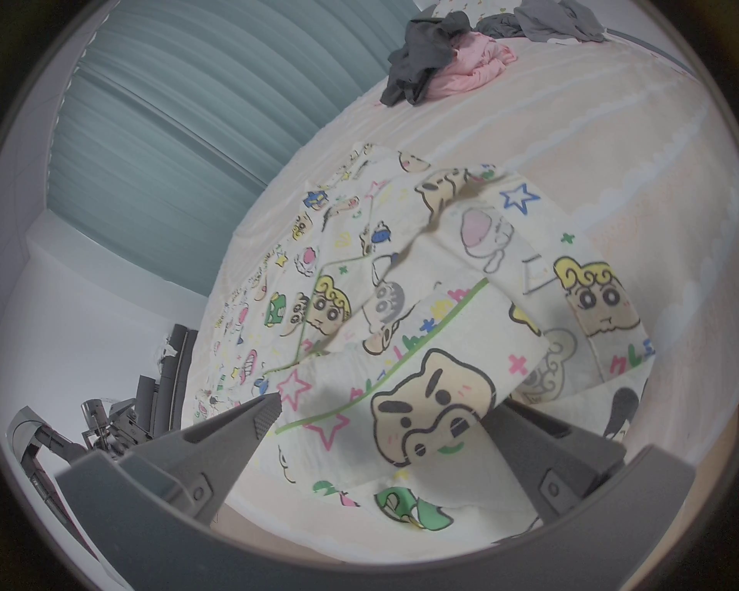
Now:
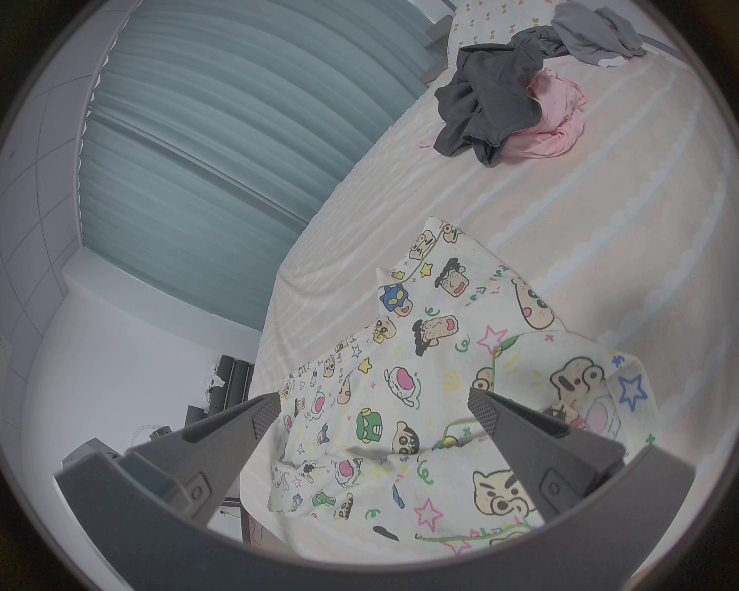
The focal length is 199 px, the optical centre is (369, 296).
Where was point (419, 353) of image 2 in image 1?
[323, 229]
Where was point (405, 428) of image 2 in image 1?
[301, 297]
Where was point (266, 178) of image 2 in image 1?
[233, 138]
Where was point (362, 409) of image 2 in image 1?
[272, 295]
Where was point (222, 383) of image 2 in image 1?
[174, 353]
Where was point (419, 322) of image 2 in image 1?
[329, 209]
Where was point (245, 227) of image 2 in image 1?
[207, 187]
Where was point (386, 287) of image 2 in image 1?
[310, 193]
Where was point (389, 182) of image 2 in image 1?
[341, 134]
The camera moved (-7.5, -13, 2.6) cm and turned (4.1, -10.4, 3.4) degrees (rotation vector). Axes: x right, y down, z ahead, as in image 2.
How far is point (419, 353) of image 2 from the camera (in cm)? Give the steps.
Same point in image 1: (323, 229)
Lens distortion: small
Corrected for the turn = (323, 229) rotated by (-4.1, 10.4, -3.4) degrees = (357, 248)
Disparity in y = 248 - 353 = -105 px
Pixels from centre = 248 - 296 = -48 px
Depth = (focal length * move down - pixels from centre * move ahead) / disparity = (199 * (-13) - (-48) * 2.6) / (-105) = (-2587 - (-124.8)) / (-105) = -2462.2 / (-105) = 23.4 cm
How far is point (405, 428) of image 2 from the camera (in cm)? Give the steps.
Same point in image 1: (301, 297)
Lens distortion: too large to triangulate
Estimated depth ~ 19.9 cm
